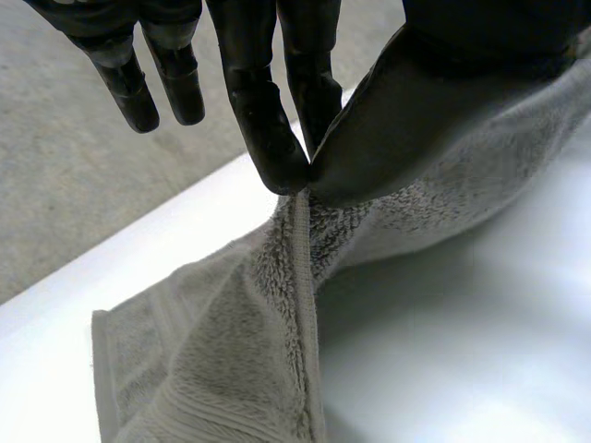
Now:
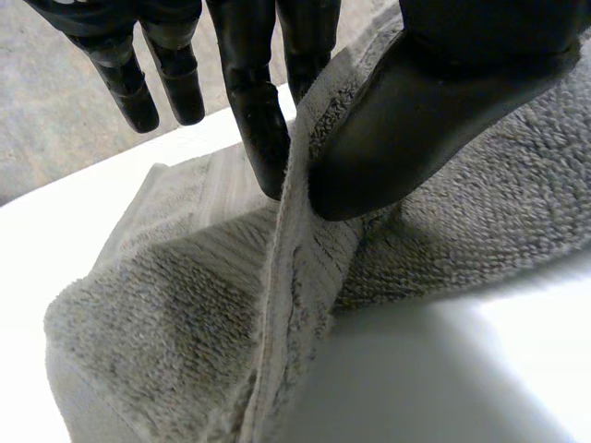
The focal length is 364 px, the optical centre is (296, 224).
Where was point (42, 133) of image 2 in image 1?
out of view
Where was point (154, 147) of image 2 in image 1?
[61, 283]
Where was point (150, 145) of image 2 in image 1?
[54, 281]
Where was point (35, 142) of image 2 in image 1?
out of view
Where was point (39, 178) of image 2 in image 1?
out of view
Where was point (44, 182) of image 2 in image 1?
out of view
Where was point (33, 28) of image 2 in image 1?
out of view
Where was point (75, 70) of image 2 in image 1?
out of view
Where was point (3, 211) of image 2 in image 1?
out of view
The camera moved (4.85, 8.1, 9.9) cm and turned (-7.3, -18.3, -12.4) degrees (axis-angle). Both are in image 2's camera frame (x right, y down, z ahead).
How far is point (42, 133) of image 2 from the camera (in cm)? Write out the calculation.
In image 1: out of view, so can't triangulate
Estimated depth ≈ 61.4 cm
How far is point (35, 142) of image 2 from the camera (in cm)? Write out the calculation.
In image 1: out of view, so can't triangulate
Estimated depth ≈ 61.8 cm
